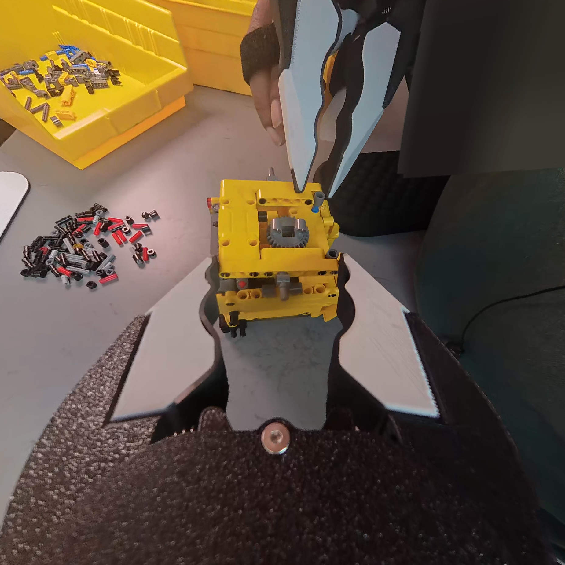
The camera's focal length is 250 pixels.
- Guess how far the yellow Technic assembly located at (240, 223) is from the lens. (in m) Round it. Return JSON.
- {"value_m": 0.15}
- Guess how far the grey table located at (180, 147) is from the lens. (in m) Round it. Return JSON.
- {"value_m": 0.35}
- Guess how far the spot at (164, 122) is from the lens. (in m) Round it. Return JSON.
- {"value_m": 0.37}
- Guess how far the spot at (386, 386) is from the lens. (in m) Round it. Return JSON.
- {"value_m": 0.07}
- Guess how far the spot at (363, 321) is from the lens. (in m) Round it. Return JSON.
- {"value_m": 0.09}
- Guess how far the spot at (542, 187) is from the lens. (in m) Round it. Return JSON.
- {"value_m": 0.16}
